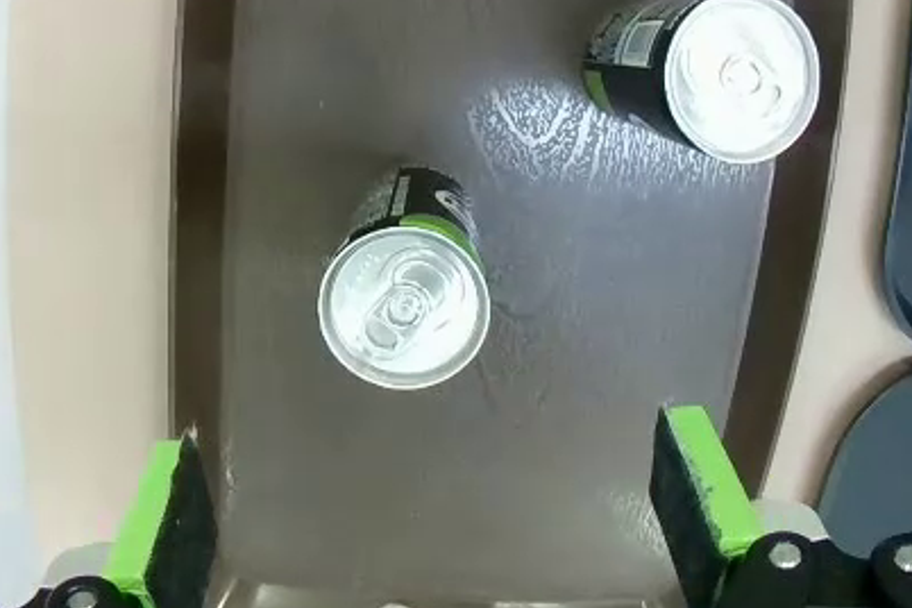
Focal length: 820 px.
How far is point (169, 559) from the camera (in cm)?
10.7
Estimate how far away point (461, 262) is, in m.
0.24
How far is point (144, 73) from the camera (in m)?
0.34
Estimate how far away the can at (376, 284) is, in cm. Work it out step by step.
True span ≈ 4.9 cm
Edge pixels: (319, 296), (479, 264)
Apparent span = √((479 - 319)² + (296 - 264)²) = 163 px
Distance from the camera = focal length × true span / apparent span = 820 × 4.9 / 163 = 24.7 cm
